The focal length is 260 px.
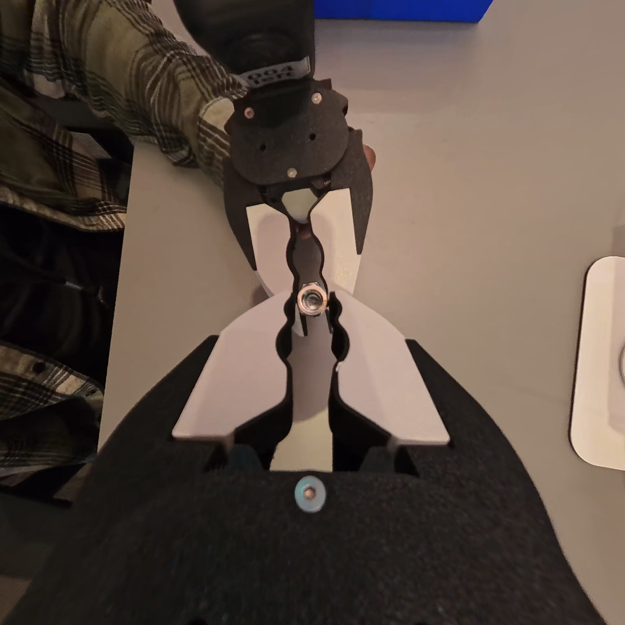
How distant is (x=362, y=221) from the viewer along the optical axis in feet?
0.532

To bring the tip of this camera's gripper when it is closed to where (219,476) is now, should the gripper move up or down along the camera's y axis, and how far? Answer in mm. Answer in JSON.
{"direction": "down", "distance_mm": 41}

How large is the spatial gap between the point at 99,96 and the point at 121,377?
0.942 feet

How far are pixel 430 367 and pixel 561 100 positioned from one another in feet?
1.412

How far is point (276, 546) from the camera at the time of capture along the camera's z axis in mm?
43

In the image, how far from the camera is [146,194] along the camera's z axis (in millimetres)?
298

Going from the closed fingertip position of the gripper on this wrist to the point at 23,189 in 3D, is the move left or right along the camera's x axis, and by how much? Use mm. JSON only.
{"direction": "left", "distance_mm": 281}

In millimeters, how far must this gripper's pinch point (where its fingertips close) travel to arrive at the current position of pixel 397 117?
289

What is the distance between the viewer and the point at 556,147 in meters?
0.303

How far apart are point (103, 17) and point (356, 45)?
0.254m

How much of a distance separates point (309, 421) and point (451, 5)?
1.600 ft

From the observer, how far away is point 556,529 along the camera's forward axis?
277 millimetres

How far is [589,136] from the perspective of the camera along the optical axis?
11.98 inches

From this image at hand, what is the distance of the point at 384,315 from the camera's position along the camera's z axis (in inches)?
11.46

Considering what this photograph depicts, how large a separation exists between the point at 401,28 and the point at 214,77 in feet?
0.821

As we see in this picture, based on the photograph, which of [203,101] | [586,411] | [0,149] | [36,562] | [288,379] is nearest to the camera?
[288,379]

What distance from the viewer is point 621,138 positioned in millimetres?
304

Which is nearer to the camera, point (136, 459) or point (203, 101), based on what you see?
point (136, 459)

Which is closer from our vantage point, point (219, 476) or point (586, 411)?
point (219, 476)

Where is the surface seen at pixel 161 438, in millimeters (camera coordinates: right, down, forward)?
(-35, 30, 62)

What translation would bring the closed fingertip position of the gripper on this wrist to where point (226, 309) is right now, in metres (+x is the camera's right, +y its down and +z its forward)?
(-0.096, 0.005, 0.147)

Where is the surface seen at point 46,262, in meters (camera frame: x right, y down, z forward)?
(-0.290, -0.055, 0.286)

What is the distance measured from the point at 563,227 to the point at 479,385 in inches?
8.04

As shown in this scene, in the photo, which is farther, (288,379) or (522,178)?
(522,178)

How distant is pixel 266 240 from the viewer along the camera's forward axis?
0.170 meters

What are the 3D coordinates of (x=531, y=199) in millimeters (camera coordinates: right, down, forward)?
(250, -130, 300)

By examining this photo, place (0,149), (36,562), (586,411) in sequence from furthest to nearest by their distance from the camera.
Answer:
1. (36,562)
2. (586,411)
3. (0,149)
